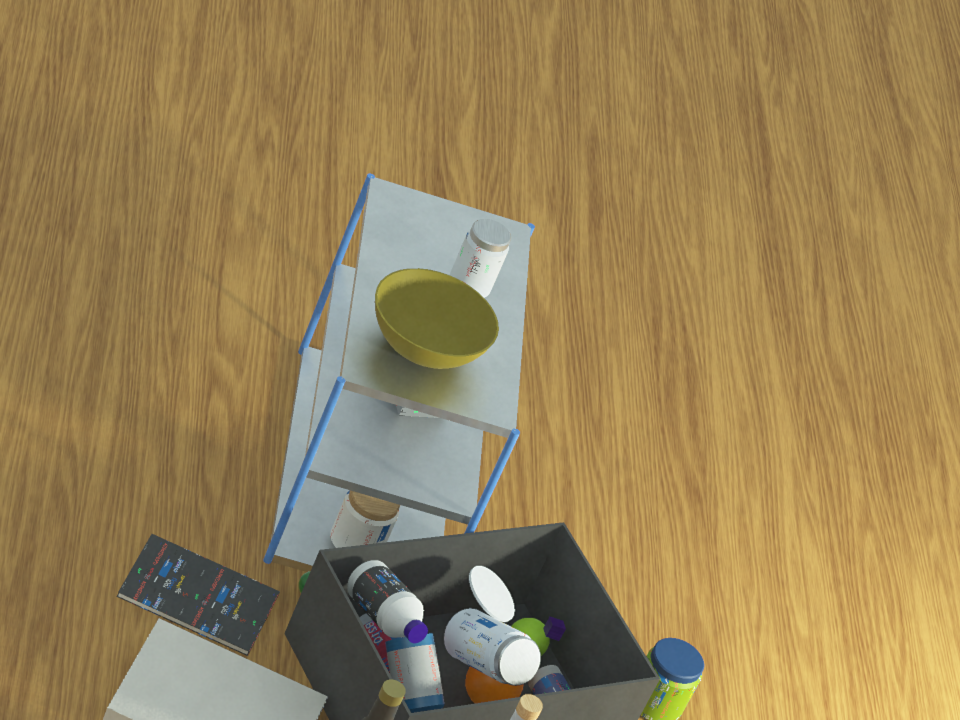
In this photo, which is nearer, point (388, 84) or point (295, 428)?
point (295, 428)

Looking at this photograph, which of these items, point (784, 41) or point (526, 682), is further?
point (784, 41)

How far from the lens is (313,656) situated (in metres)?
4.13

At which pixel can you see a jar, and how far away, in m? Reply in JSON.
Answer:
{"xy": [674, 677], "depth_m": 4.255}

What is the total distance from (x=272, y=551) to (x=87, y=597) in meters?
0.29

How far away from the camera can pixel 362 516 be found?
4288 mm

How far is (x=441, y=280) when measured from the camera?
422.7cm

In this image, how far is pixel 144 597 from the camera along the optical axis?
13.621 ft

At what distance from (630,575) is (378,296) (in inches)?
26.26

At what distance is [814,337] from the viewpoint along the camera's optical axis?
5.15 metres

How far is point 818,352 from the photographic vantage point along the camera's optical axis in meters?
5.12

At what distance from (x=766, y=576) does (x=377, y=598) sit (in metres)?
0.81

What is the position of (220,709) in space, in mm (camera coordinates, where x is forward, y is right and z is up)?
(4012, -346, -466)

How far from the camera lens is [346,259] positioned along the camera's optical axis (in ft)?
16.02

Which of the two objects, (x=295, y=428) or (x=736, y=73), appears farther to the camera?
(x=736, y=73)

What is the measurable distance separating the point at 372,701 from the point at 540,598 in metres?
0.45

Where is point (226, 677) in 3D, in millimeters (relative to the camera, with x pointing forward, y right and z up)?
(4059, -342, -428)

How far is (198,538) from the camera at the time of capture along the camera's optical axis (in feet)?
14.07
